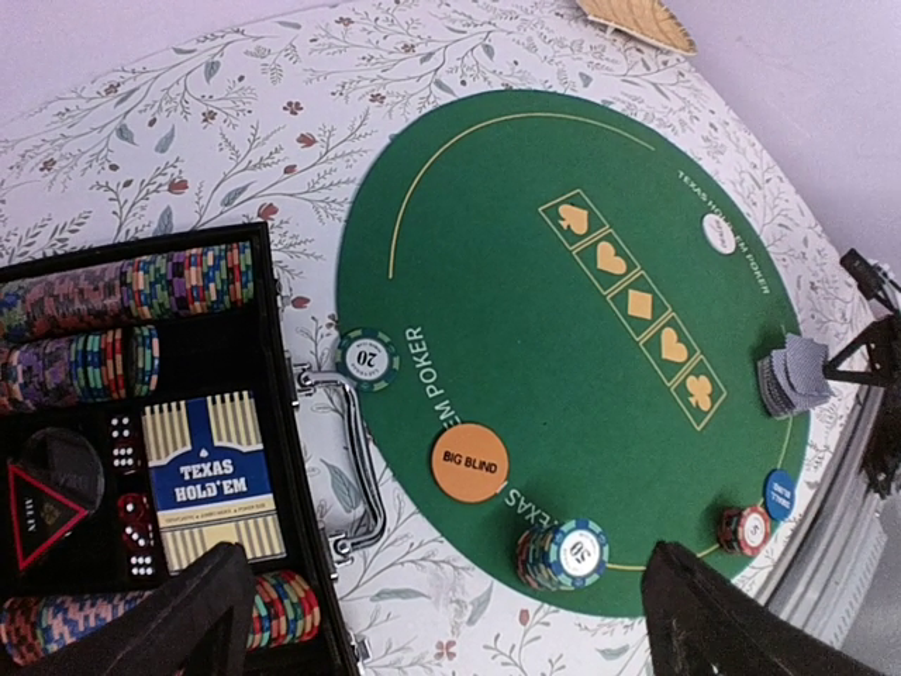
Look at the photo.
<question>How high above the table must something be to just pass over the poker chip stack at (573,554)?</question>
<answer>about 4.4 centimeters</answer>
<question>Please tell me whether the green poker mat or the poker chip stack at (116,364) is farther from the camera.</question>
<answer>the green poker mat</answer>
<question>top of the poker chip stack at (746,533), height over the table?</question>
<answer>about 3.3 centimeters</answer>
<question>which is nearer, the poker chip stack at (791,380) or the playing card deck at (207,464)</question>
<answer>the playing card deck</answer>
